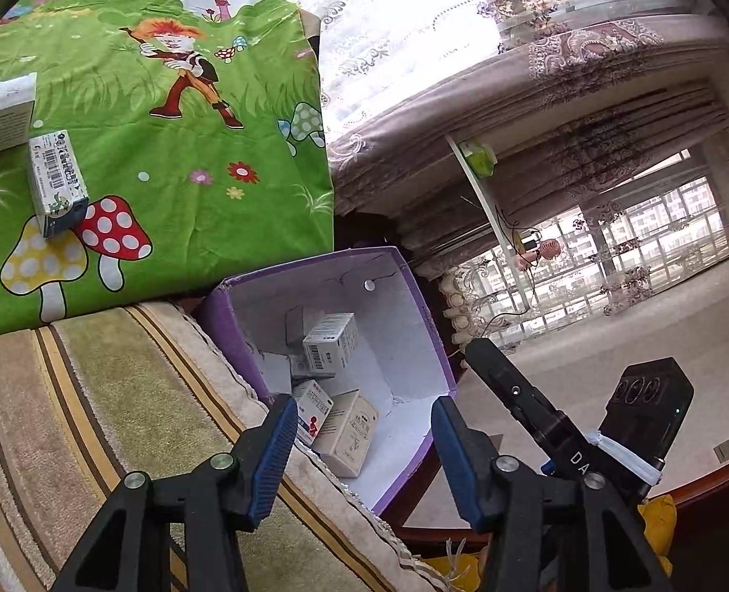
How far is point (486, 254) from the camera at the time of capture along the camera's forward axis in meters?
1.76

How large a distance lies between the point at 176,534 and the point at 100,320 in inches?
4.75

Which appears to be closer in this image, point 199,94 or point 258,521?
point 258,521

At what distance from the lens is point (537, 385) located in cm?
129.1

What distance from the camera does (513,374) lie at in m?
0.15

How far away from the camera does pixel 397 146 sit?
1.01 metres

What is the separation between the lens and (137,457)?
8.2cm

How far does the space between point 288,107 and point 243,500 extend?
0.41 meters

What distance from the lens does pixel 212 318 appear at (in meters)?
0.22

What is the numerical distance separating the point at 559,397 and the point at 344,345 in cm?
119.7

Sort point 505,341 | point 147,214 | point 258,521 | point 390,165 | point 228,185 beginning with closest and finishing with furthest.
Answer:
point 258,521 → point 147,214 → point 228,185 → point 390,165 → point 505,341

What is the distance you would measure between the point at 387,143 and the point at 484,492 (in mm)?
1089

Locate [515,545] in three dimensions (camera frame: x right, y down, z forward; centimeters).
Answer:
(3.1, 5.0, 4.3)

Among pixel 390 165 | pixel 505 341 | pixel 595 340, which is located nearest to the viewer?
pixel 390 165

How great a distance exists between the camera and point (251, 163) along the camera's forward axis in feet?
0.97

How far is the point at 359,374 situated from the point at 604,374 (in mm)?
1244

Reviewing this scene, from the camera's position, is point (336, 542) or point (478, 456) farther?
point (336, 542)

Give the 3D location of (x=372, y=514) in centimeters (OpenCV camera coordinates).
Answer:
(0.6, 13.6, 16.2)

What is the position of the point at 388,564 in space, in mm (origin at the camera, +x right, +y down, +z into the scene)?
(13, 143, 123)

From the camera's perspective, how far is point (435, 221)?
172.6cm

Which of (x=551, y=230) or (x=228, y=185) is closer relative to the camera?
(x=228, y=185)

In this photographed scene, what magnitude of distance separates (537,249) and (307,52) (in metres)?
1.06

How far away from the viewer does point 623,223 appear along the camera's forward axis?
1.26 m
